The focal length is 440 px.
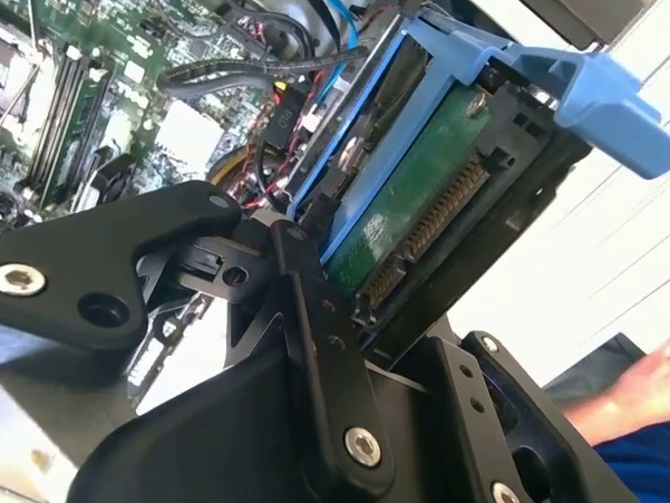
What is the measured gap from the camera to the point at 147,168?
0.384m

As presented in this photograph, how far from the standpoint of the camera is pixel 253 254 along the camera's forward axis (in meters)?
0.113

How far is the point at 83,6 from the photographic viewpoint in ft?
1.061

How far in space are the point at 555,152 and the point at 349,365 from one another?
57 mm

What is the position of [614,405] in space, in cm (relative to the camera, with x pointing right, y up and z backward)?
(39.4, -21.7, -61.7)

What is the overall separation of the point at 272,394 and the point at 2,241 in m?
0.052

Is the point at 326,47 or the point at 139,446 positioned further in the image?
the point at 326,47

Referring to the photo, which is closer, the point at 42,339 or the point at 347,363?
the point at 42,339

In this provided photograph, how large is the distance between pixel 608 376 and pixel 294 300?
73.7 cm

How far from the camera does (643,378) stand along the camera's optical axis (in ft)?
1.962

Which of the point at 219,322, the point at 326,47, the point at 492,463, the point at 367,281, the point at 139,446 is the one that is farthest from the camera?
the point at 326,47

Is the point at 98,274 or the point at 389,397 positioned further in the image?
the point at 389,397

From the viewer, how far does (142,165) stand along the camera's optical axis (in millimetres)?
383

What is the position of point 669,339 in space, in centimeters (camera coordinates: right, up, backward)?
(43.6, -11.5, -57.0)

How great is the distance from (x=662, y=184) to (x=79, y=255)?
17.05 inches

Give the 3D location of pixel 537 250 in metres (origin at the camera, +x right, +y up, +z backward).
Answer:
(0.189, 0.001, -0.409)

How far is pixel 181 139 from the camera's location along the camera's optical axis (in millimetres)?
362

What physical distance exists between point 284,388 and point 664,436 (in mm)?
862

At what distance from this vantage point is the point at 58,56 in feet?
1.118

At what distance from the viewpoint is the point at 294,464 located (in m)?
0.068

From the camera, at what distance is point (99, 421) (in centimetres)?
6.6

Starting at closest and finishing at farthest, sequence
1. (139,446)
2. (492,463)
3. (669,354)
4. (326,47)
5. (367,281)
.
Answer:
(139,446), (492,463), (367,281), (326,47), (669,354)

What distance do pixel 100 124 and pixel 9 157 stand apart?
0.098 m
